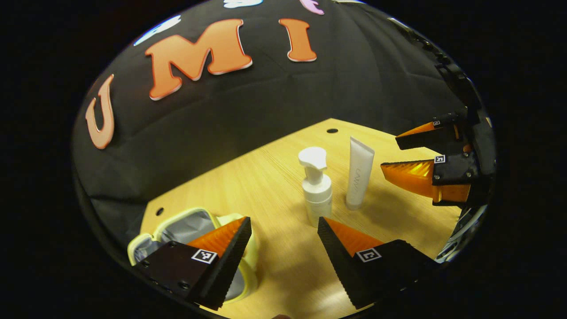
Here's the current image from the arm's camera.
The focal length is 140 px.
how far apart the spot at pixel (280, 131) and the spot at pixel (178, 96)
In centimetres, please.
46.6 centimetres
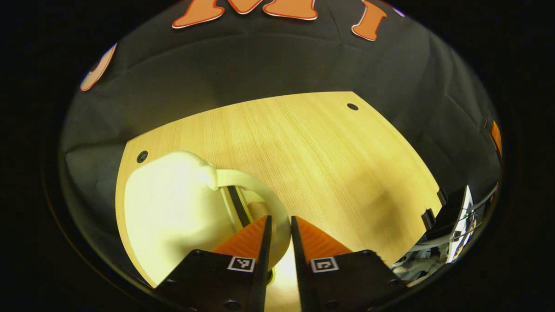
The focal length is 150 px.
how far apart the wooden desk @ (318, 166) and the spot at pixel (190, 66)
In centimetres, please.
51.6 centimetres
